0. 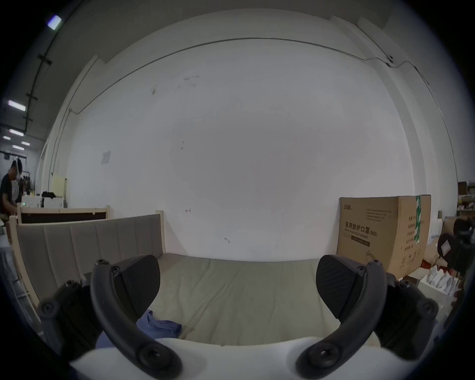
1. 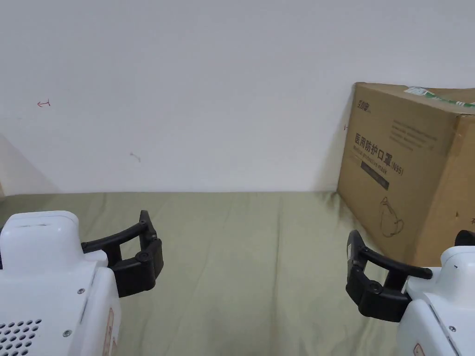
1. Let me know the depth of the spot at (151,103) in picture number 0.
127.4 centimeters.
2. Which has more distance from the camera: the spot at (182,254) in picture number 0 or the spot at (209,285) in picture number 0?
The spot at (182,254) in picture number 0.
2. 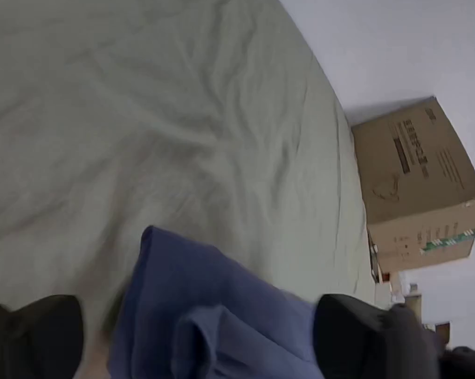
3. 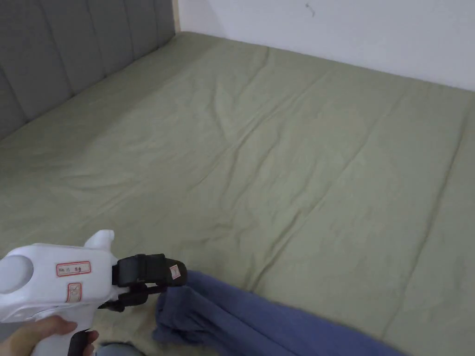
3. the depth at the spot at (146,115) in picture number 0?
126.6 centimeters.
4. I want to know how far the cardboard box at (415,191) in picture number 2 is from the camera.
91.1 centimeters.
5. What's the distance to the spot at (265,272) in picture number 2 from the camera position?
26.6 centimeters.
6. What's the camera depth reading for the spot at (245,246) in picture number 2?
24.8 centimeters.
